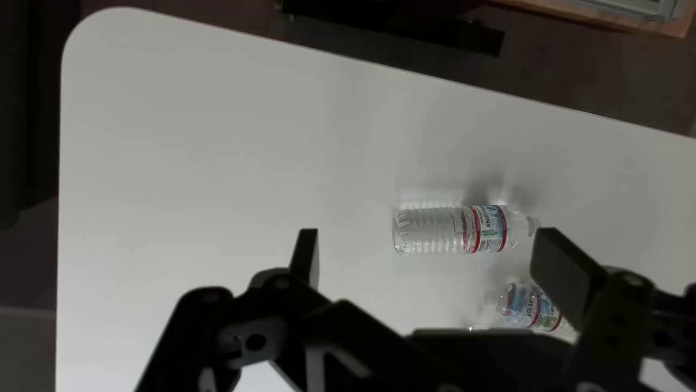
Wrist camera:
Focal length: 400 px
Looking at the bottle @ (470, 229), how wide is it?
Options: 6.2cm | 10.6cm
6.2cm
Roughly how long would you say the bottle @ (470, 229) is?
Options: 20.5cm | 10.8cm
20.5cm
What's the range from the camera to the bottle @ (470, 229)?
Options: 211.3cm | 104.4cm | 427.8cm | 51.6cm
51.6cm
